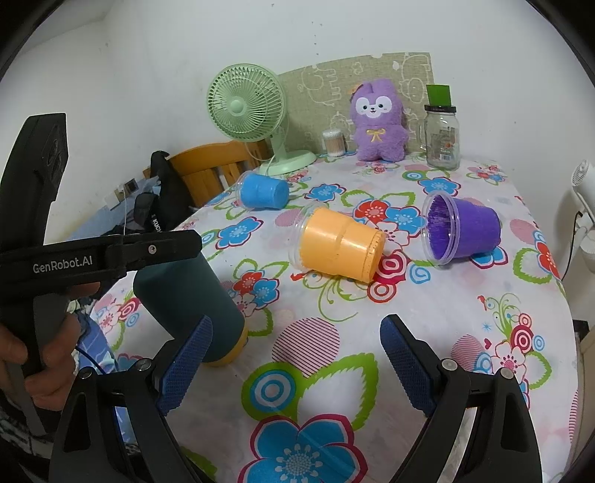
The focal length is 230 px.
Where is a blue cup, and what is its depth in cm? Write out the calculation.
Pixel: (255, 190)
Opposite edges: (261, 208), (262, 175)
Apparent size = sqrt((262 - 261)**2 + (208 - 175)**2) = 33 px
Physical size ~ 6.0 cm
Depth = focal length * physical size / apparent size = 230 * 6.0 / 33 = 41.8 cm
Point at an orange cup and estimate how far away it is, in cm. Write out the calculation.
Pixel: (329, 242)
Opposite edges: (330, 274), (343, 214)
Apparent size = sqrt((343 - 330)**2 + (274 - 214)**2) = 61 px
Physical size ~ 6.0 cm
Depth = focal length * physical size / apparent size = 230 * 6.0 / 61 = 22.6 cm
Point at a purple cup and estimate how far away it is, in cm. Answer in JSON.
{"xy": [459, 229], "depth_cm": 16.6}
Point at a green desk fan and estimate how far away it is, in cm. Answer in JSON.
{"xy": [246, 104], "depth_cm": 44.3}
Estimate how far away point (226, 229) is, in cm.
40.9
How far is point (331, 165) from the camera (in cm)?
55.1
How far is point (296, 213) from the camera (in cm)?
38.1
